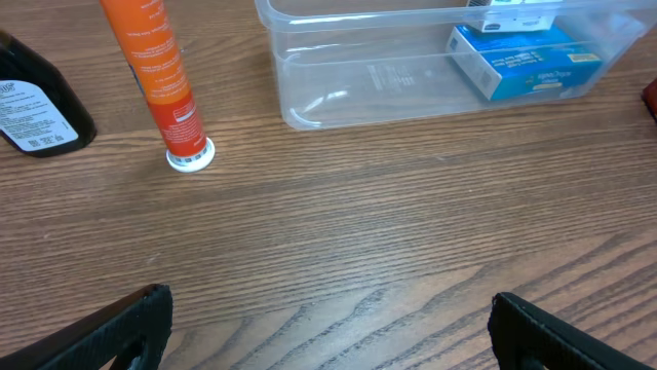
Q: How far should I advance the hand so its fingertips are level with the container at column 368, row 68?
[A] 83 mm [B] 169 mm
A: [B] 169 mm
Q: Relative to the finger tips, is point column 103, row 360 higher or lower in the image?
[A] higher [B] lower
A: [B] lower
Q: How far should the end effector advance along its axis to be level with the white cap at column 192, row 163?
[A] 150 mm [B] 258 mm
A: [A] 150 mm
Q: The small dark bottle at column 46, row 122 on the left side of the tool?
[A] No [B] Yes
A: [B] Yes
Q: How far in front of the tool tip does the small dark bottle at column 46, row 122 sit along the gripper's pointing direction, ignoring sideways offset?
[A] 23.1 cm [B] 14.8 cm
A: [B] 14.8 cm
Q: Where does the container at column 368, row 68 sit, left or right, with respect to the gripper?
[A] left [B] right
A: [B] right
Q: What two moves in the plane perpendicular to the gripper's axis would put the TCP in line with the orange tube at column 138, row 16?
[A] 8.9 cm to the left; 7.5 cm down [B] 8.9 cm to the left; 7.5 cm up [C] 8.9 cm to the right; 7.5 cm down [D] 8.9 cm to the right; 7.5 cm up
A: [B] 8.9 cm to the left; 7.5 cm up
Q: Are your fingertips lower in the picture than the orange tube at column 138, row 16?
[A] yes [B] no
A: [A] yes
